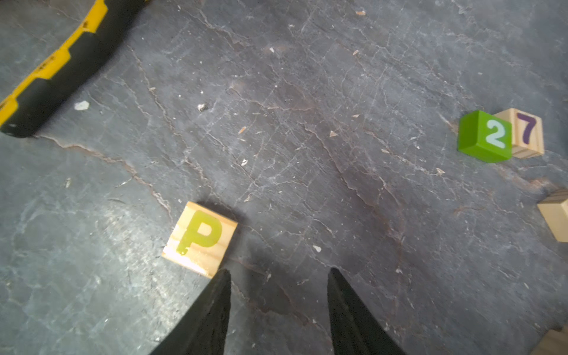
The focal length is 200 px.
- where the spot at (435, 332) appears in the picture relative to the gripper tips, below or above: Below
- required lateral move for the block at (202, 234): Left
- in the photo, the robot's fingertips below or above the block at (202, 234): Below
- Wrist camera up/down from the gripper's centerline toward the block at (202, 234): Up
